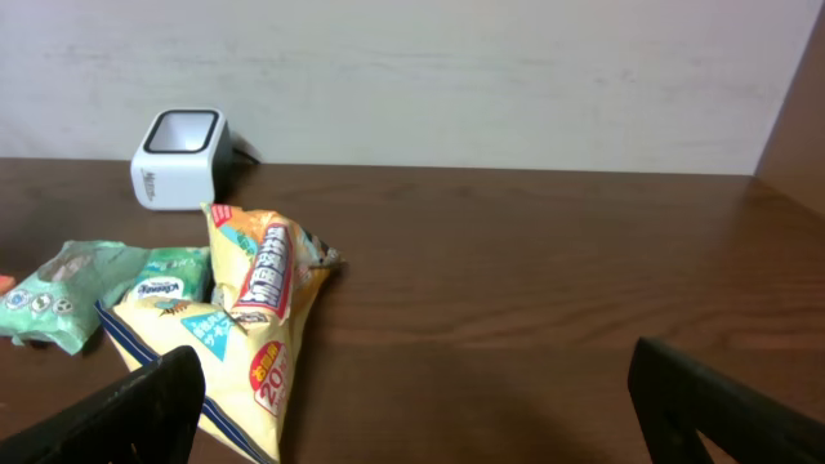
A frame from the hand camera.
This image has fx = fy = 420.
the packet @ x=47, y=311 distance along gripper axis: 16.6 centimeters
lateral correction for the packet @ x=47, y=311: left
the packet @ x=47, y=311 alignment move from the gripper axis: 25.3 centimeters to the left, then 10.0 centimeters down
